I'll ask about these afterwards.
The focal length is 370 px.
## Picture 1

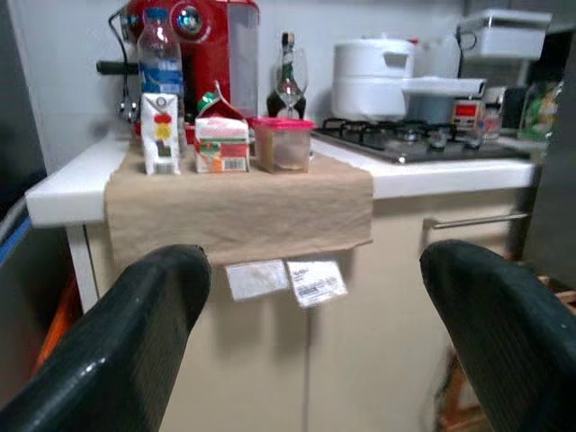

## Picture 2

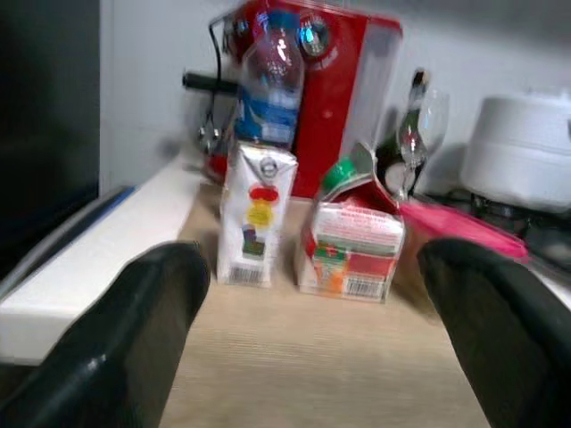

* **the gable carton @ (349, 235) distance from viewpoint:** 25.3 centimeters
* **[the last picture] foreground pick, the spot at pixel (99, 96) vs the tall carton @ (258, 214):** the tall carton @ (258, 214)
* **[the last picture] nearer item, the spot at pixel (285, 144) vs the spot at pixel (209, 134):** the spot at pixel (285, 144)
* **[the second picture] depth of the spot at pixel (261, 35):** 32.9 centimeters
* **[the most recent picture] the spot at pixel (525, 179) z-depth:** 57.1 centimeters
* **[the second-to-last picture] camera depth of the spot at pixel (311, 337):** 56.3 centimeters
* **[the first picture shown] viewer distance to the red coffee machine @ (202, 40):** 65.7 centimeters
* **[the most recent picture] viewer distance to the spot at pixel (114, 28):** 61.7 centimeters
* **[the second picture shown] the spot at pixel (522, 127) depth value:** 56.3 centimeters
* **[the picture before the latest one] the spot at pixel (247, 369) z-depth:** 54.2 centimeters
